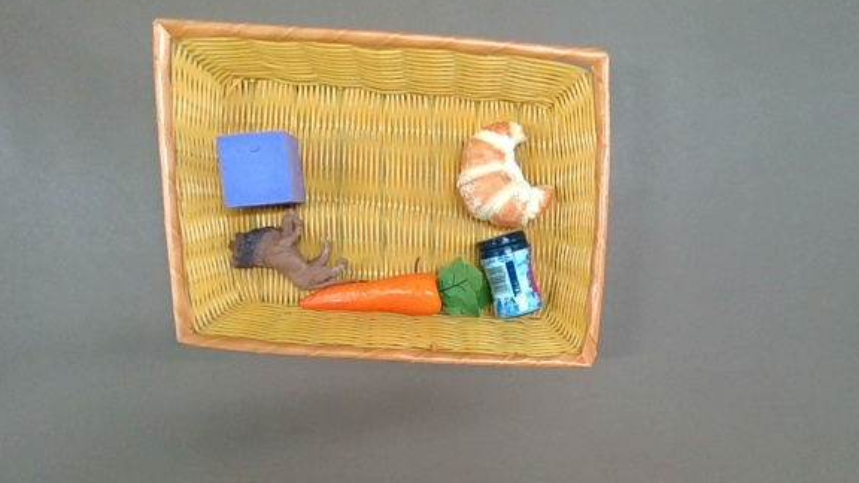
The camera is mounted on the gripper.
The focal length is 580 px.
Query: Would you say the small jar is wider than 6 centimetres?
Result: no
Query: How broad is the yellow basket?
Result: 39.2 centimetres
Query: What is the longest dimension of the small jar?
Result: 7.8 centimetres
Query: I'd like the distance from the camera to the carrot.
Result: 55.8 centimetres
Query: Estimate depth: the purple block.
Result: 50.5 centimetres
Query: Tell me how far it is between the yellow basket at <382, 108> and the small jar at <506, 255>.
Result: 18.8 centimetres
